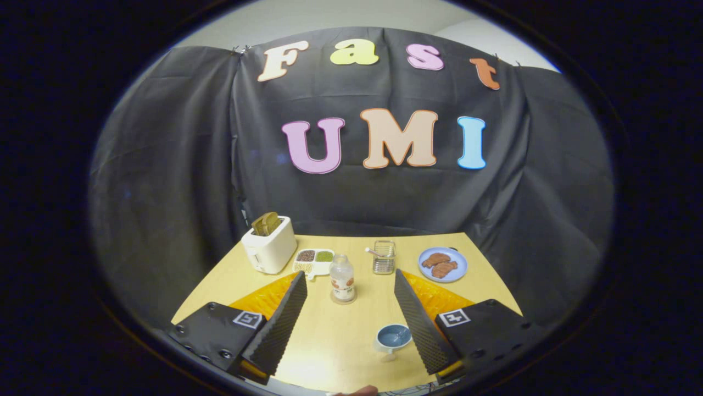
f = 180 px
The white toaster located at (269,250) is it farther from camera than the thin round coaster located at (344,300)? yep
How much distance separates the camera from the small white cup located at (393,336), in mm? Somewhere near 288 millimetres.
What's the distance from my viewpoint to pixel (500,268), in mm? The camera is 832 millimetres from pixel (500,268).
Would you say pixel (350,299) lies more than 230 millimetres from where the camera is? yep
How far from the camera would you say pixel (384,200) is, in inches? About 33.7 inches from the camera.
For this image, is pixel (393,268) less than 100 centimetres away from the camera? yep
